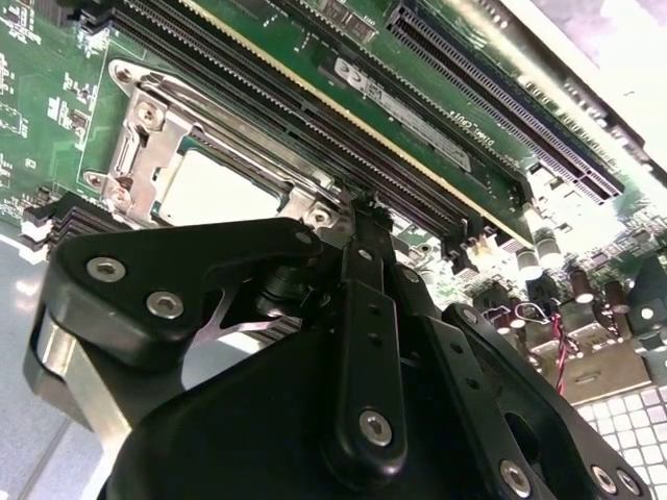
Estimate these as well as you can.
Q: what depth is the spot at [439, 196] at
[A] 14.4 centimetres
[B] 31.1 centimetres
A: [A]
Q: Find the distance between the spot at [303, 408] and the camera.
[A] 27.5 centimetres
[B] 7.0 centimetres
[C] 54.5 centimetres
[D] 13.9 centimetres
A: [B]
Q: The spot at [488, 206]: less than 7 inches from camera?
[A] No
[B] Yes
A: [B]
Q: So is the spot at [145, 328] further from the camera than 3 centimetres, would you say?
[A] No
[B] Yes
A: [B]
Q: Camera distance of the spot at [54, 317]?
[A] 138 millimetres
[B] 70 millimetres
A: [B]
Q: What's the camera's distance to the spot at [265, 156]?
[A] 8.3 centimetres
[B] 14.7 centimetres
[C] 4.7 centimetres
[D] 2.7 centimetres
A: [B]
